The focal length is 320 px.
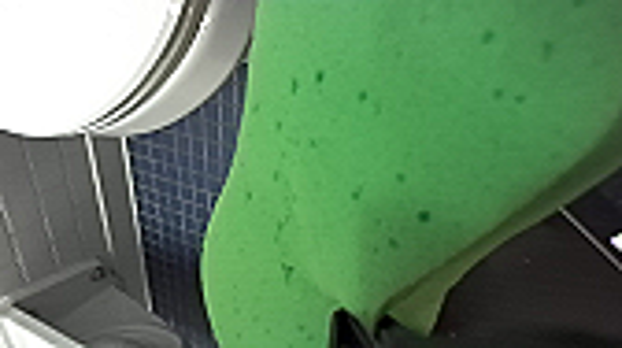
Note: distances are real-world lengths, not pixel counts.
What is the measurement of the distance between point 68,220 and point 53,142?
0.766 ft

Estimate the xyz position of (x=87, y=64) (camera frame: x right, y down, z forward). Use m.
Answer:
(-0.182, -0.095, 0.272)

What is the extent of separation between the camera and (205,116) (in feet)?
2.726

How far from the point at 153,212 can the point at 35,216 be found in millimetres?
310

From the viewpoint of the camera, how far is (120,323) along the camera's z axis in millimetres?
937

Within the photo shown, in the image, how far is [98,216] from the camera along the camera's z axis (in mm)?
1008

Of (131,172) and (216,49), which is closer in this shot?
(216,49)

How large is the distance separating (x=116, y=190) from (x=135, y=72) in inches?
36.62

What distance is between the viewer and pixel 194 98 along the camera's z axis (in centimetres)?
31.6

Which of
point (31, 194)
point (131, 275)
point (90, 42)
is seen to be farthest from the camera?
point (131, 275)

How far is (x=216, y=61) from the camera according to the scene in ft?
0.935

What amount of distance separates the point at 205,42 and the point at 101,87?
0.100m

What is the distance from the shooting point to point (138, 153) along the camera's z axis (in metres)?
1.000

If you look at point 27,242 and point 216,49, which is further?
point 27,242

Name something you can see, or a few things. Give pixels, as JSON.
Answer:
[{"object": "sponge", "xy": [398, 161]}]

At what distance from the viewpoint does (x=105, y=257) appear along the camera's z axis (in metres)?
1.062

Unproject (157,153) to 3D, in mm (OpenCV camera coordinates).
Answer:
(-432, -69, 963)

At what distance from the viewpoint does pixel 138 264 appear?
1.199m
